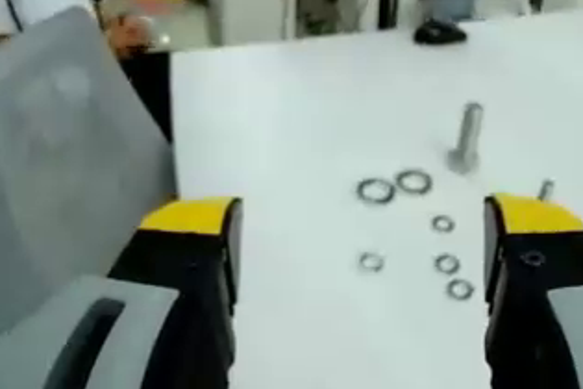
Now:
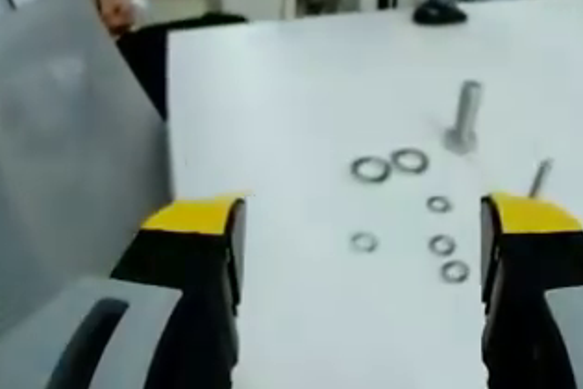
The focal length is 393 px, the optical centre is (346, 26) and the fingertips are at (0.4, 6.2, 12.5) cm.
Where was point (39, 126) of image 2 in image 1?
[47, 148]
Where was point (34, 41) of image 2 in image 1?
[40, 65]
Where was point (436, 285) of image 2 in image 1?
[440, 303]
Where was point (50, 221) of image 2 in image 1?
[59, 242]
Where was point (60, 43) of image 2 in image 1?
[65, 66]
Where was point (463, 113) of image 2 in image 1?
[466, 134]
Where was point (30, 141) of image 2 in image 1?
[38, 162]
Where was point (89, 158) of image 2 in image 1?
[96, 179]
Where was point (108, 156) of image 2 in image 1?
[114, 178]
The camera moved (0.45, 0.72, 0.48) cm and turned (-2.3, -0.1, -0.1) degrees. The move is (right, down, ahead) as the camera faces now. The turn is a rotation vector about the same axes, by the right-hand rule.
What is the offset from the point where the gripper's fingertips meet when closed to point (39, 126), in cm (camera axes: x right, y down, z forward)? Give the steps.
Same point in image 1: (47, 148)
Lens distortion: too large to triangulate
Estimated depth ≈ 19.4 cm
Right of the camera ≈ -20.1 cm
Down from the camera ≈ 6.6 cm
Offset = (right, down, depth) − fingertips = (-20.1, 6.6, 19.4) − (0.4, 6.2, 12.5) = (-20.5, 0.4, 6.9) cm
Is that point where the fingertips would close? no
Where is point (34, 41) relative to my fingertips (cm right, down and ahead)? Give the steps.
Same point in image 1: (40, 65)
Lens distortion: too large to triangulate
Estimated depth ≈ 21.9 cm
Right of the camera ≈ -22.7 cm
Down from the camera ≈ 1.1 cm
Offset = (right, down, depth) − fingertips = (-22.7, 1.1, 21.9) − (0.4, 6.2, 12.5) = (-23.1, -5.1, 9.4) cm
Is that point where the fingertips would close? no
